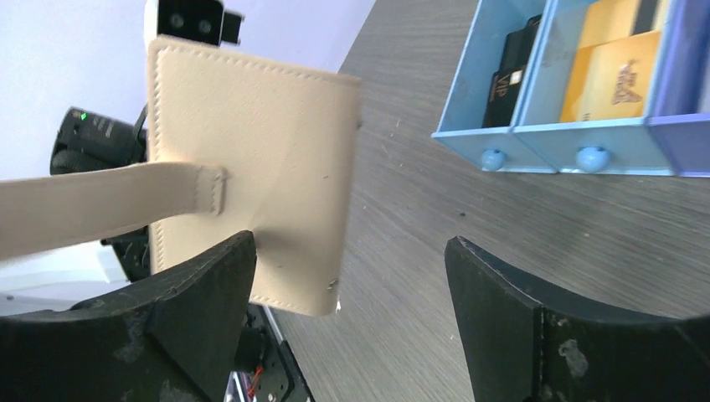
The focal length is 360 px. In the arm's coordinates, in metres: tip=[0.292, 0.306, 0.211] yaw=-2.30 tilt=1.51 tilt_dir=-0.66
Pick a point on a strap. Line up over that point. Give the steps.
Strap: pixel (92, 205)
Going straight down, the gripper lands at: (552, 329)
Gap right in the picture ≈ -0.030 m
Gap up in the picture ≈ -0.005 m (measured parallel to the ground, though from here the point appears above the landing spot)
Picture right, in the arm's axes = (cos(yaw), sin(yaw)) = (cos(-2.30), sin(-2.30)) = (-0.666, -0.746)
Picture up, in the arm's axes = (-sin(yaw), cos(yaw)) = (0.746, -0.666)
Move = gap right * picture right + gap up * picture up = -0.030 * (-0.666, -0.746) + (-0.005) * (0.746, -0.666) = (0.016, 0.026) m
Goal = tip + move = (0.292, 0.306) + (0.016, 0.026) = (0.308, 0.332) m
Distance to move = sqrt(0.016^2 + 0.026^2) = 0.031 m
Lined up to begin with (within 0.02 m)? 0.031 >= 0.02, so no
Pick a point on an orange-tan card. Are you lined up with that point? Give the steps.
Orange-tan card: pixel (607, 71)
Going straight down, the gripper lands at: (552, 329)
Gap right in the picture ≈ 0.103 m
Gap up in the picture ≈ 0.155 m
Picture right, in the arm's axes = (cos(yaw), sin(yaw)) = (cos(-2.30), sin(-2.30)) = (-0.666, -0.746)
Picture up, in the arm's axes = (-sin(yaw), cos(yaw)) = (0.746, -0.666)
Move = gap right * picture right + gap up * picture up = 0.103 * (-0.666, -0.746) + 0.155 * (0.746, -0.666) = (0.047, -0.180) m
Goal = tip + move = (0.292, 0.306) + (0.047, -0.180) = (0.339, 0.126) m
Distance to move = sqrt(0.047^2 + (-0.180)^2) = 0.186 m
Lined up (within 0.02 m)? 0.186 >= 0.02, so no
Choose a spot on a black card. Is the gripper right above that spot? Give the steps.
Black card: pixel (511, 79)
Going straight down, the gripper lands at: (552, 329)
Gap right in the picture ≈ 0.041 m (measured parallel to the ground, though from here the point appears left of the landing spot)
Gap up in the picture ≈ 0.204 m
Picture right, in the arm's axes = (cos(yaw), sin(yaw)) = (cos(-2.30), sin(-2.30)) = (-0.666, -0.746)
Picture up, in the arm's axes = (-sin(yaw), cos(yaw)) = (0.746, -0.666)
Move = gap right * picture right + gap up * picture up = 0.041 * (-0.666, -0.746) + 0.204 * (0.746, -0.666) = (0.125, -0.166) m
Goal = tip + move = (0.292, 0.306) + (0.125, -0.166) = (0.417, 0.140) m
Distance to move = sqrt(0.125^2 + (-0.166)^2) = 0.208 m
Lined up (within 0.02 m)? 0.208 >= 0.02, so no
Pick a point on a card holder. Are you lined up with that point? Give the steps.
Card holder: pixel (259, 159)
Going straight down, the gripper lands at: (552, 329)
Gap right in the picture ≈ -0.010 m
Gap up in the picture ≈ 0.027 m
Picture right, in the arm's axes = (cos(yaw), sin(yaw)) = (cos(-2.30), sin(-2.30)) = (-0.666, -0.746)
Picture up, in the arm's axes = (-sin(yaw), cos(yaw)) = (0.746, -0.666)
Move = gap right * picture right + gap up * picture up = -0.010 * (-0.666, -0.746) + 0.027 * (0.746, -0.666) = (0.027, -0.011) m
Goal = tip + move = (0.292, 0.306) + (0.027, -0.011) = (0.319, 0.295) m
Distance to move = sqrt(0.027^2 + (-0.011)^2) = 0.029 m
Lined up (within 0.02 m)? 0.029 >= 0.02, so no
